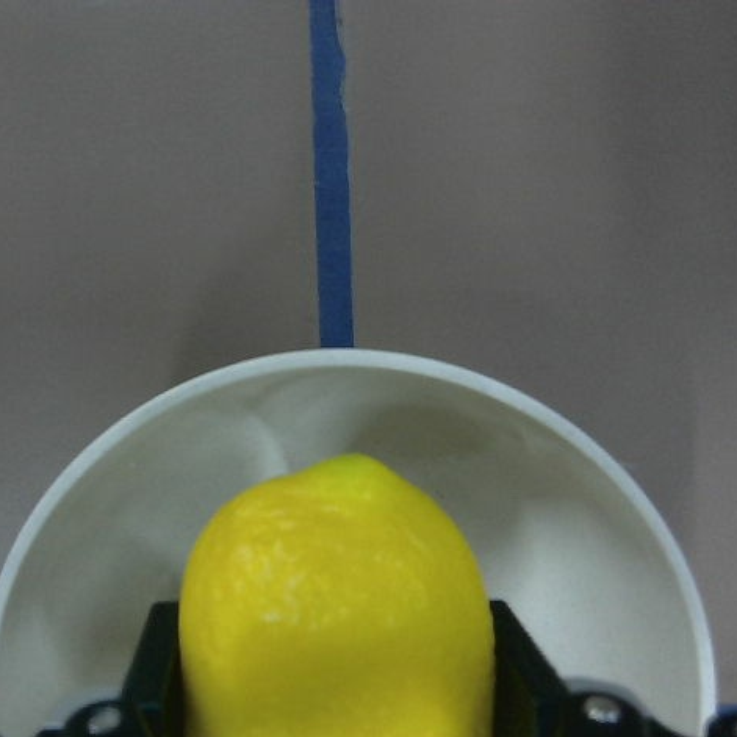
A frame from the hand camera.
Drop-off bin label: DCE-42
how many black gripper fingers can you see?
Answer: Two
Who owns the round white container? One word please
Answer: Unknown
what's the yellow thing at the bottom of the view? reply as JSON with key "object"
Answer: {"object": "lemon"}
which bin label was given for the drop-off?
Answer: DCE-42
